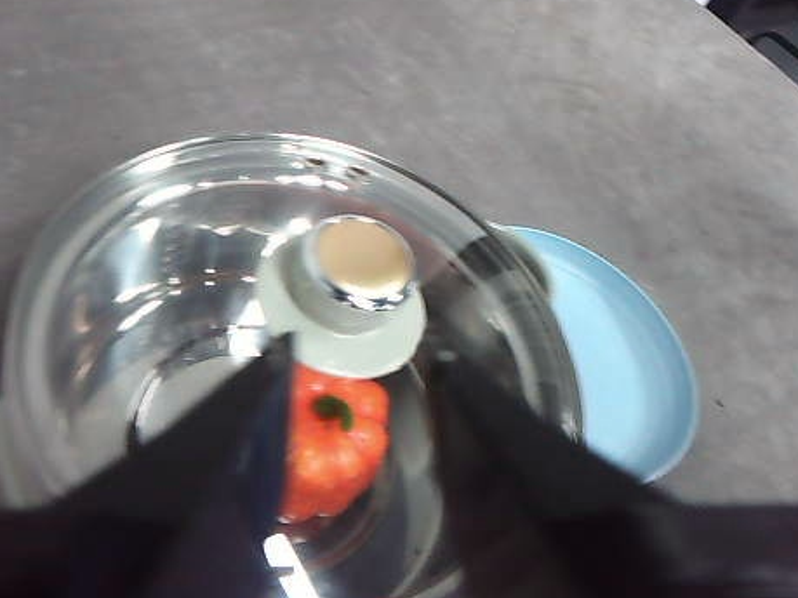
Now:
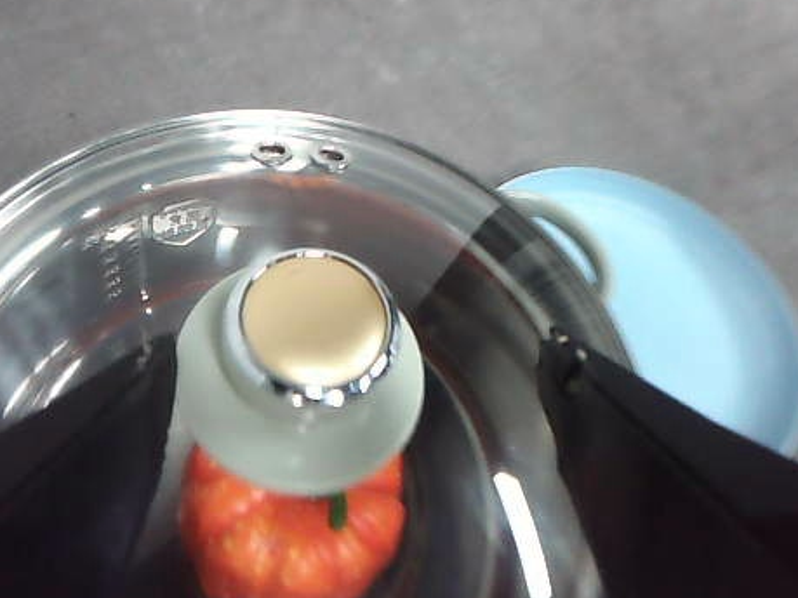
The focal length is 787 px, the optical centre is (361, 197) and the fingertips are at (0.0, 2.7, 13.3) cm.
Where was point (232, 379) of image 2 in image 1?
[296, 296]
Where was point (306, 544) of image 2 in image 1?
[319, 449]
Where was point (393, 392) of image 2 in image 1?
[402, 323]
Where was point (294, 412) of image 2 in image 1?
[341, 318]
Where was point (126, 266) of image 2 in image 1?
[180, 247]
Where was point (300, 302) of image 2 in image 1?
[355, 246]
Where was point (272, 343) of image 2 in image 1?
[334, 268]
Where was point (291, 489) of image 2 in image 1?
[331, 373]
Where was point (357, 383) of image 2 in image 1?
[384, 300]
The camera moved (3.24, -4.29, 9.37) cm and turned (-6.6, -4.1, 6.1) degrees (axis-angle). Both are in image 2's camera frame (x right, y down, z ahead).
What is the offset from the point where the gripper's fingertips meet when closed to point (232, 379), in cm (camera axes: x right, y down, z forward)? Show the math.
Match in image 1: (296, 296)
Lens distortion: small
Corrected for the turn = (296, 296) rotated by (6.6, 4.1, -6.1) degrees = (359, 208)
Disparity in y = 208 - 379 = -171 px
Pixels from centre = 208 - 197 = 11 px
Depth = (focal length · move down - pixels from centre · move ahead) / disparity = (787 · (-4.29) - 11 · 9.37) / (-171) = (-3376.23 - 103.07) / (-171) = -3479.3 / (-171) = 20.3 cm
Right of the camera = (x - centre x) · depth / focal length = (232 - 361) · 20.3 / 787 = -3.3 cm
Down from the camera = (y - centre y) · depth / focal length = (379 - 197) · 20.3 / 787 = 4.7 cm
From the fingertips = (right, down, depth) - fingertips = (-3.3, 4.7, 20.3) - (0.0, 2.7, 13.3) = (-3.3, 2.0, 7.0) cm
Between the fingers? no
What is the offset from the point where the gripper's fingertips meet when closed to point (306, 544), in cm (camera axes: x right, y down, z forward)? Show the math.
Match in image 1: (319, 449)
Lens distortion: small
Corrected for the turn = (319, 449) rotated by (6.6, 4.1, -6.1) degrees = (397, 352)
Disparity in y = 352 - 544 = -192 px
Pixels from centre = 352 - 197 = 155 px
Depth = (focal length · move down - pixels from centre · move ahead) / disparity = (787 · (-4.29) - 155 · 9.37) / (-192) = (-3376.23 - 1452.35) / (-192) = -4828.58 / (-192) = 25.1 cm
Right of the camera = (x - centre x) · depth / focal length = (306 - 361) · 25.1 / 787 = -1.8 cm
Down from the camera = (y - centre y) · depth / focal length = (544 - 197) · 25.1 / 787 = 11.1 cm
From the fingertips = (right, down, depth) - fingertips = (-1.8, 11.1, 25.1) - (0.0, 2.7, 13.3) = (-1.8, 8.4, 11.8) cm
Between the fingers? no
